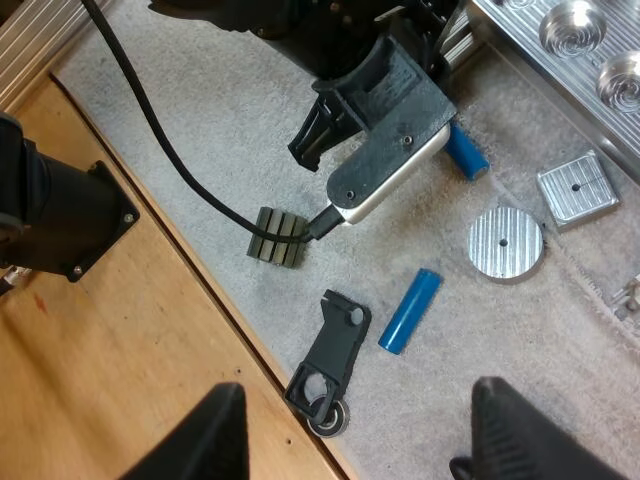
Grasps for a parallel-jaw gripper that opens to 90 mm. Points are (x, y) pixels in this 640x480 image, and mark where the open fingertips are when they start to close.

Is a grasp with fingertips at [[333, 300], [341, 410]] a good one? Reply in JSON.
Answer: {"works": false, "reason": "too_narrow"}

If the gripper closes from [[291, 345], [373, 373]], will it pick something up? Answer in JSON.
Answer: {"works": true}

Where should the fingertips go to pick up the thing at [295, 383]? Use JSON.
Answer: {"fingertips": [[294, 352], [366, 372]]}

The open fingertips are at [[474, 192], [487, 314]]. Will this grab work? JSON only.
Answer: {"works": true}

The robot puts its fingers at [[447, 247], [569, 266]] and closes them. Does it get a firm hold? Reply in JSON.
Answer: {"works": true}

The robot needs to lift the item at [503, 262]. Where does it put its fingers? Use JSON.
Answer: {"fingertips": [[462, 251], [554, 252]]}

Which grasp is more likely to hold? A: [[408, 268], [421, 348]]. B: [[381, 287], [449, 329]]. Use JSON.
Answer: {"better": "B", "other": "slips"}

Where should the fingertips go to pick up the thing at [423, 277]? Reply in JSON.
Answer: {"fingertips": [[389, 299], [435, 326]]}

